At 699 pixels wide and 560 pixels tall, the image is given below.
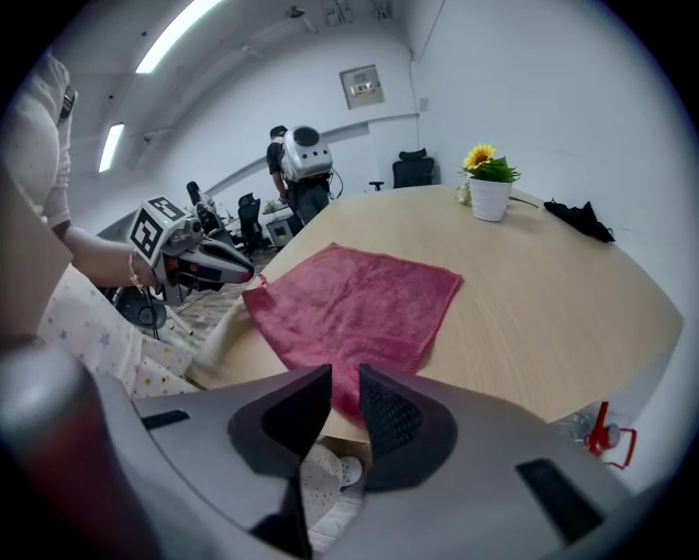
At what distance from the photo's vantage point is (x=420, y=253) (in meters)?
0.275

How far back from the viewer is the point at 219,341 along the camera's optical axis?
8.04 inches

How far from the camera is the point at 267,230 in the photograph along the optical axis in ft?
7.995

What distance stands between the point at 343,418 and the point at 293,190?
1.406m

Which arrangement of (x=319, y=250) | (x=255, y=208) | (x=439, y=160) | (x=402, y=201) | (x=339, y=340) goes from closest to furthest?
(x=339, y=340) < (x=319, y=250) < (x=402, y=201) < (x=439, y=160) < (x=255, y=208)

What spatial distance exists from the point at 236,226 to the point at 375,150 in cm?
235.3

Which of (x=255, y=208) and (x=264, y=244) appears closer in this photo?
(x=255, y=208)

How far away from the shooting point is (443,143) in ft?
4.202

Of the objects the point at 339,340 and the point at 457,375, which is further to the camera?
the point at 339,340

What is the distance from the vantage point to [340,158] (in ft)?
6.448

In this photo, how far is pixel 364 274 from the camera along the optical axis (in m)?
0.259

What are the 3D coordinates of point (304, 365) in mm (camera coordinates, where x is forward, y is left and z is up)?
(154, 45, -87)

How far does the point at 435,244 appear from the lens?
289 mm

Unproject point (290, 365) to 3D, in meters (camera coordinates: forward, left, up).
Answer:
(0.157, 0.062, -0.090)

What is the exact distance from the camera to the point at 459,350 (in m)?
0.132

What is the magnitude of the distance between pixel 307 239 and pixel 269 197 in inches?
98.70

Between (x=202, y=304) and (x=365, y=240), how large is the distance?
2.432m

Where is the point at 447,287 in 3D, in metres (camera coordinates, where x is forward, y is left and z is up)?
(0.197, -0.127, -0.009)

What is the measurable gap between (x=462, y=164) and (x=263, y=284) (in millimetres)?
1689

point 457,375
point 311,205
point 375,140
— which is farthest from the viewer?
point 375,140

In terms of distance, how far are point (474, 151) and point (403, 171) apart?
1.782 meters

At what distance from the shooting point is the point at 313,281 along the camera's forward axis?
274 mm

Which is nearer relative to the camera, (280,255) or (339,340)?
(339,340)
